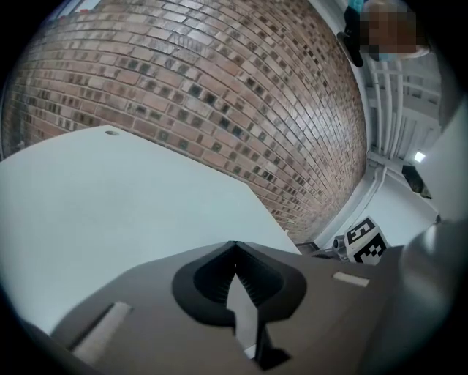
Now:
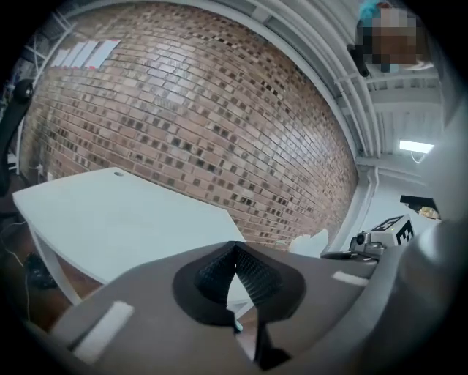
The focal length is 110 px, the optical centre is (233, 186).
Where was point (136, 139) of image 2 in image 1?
[138, 86]
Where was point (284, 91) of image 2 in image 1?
[325, 62]
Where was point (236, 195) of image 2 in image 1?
[259, 168]
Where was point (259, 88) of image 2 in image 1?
[301, 50]
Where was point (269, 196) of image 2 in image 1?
[290, 174]
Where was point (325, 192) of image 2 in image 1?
[336, 179]
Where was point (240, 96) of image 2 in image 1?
[281, 53]
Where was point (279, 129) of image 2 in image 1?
[315, 101]
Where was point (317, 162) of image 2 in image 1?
[339, 146]
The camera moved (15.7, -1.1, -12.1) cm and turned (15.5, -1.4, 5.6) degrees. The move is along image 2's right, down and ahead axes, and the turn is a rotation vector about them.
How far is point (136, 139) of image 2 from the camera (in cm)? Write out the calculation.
Same point in image 1: (138, 86)
Lens distortion: too large to triangulate
Depth ≈ 50.5 cm
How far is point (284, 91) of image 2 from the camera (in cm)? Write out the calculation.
Same point in image 1: (325, 62)
Lens distortion: too large to triangulate
Depth ≈ 73.8 cm
